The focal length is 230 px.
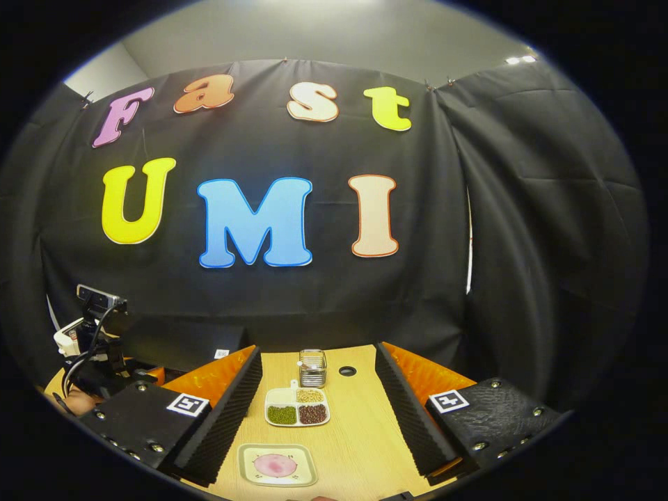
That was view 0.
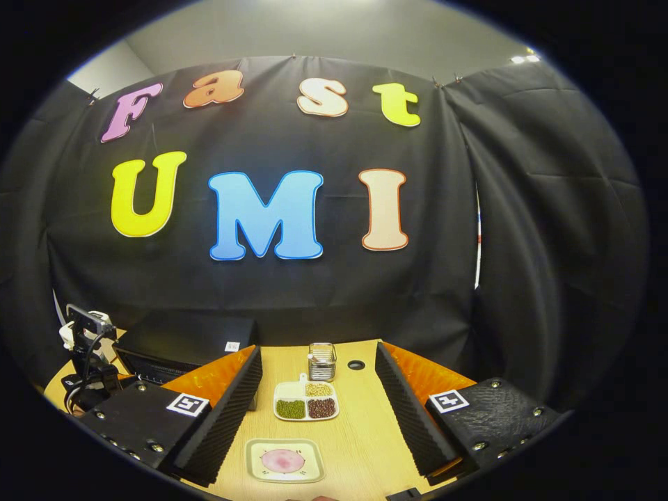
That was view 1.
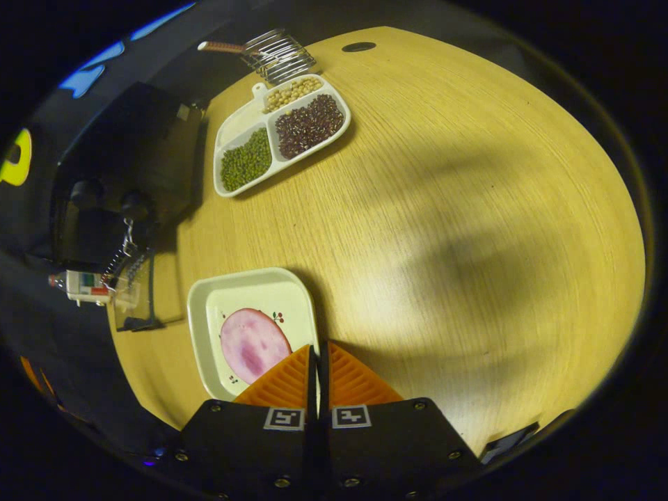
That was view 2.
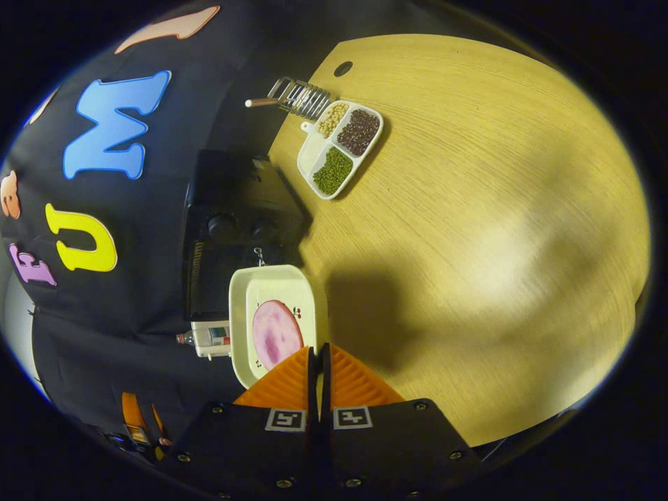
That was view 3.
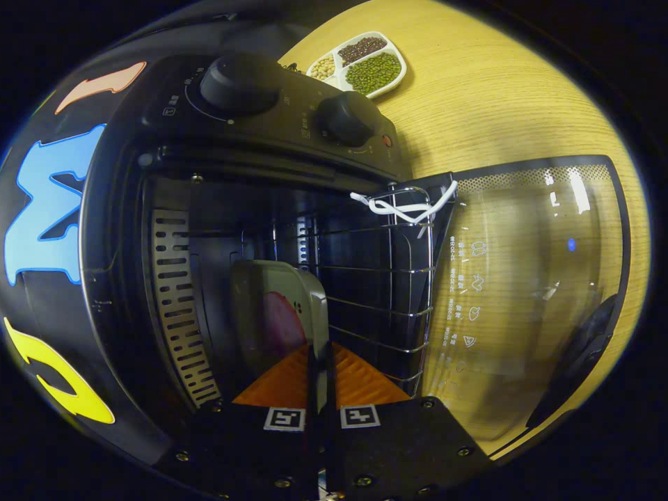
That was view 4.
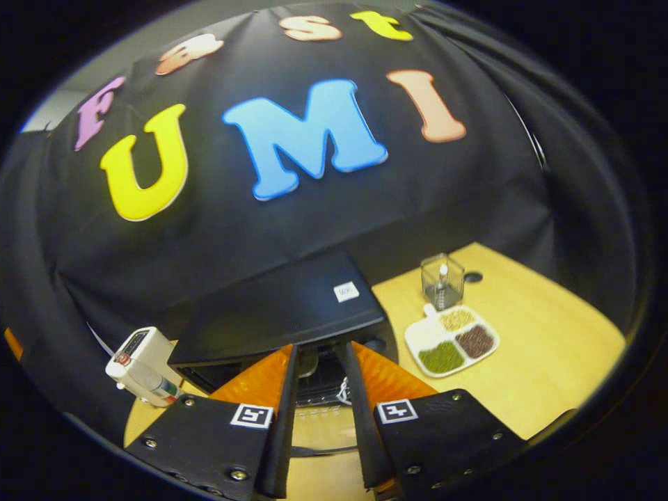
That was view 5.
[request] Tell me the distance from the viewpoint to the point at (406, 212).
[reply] 53.8 cm.
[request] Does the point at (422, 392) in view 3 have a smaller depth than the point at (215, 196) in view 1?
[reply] Yes.
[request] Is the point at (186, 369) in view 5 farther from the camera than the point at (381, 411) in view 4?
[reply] Yes.
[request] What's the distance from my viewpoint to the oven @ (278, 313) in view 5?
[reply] 31.4 cm.
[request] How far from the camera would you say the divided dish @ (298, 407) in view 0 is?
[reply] 41.3 cm.
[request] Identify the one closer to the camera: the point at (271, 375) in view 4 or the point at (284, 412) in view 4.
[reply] The point at (284, 412) in view 4.
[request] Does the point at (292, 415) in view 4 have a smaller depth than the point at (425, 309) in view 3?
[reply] Yes.
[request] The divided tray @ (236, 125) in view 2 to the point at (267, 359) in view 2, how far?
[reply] 28.5 cm.
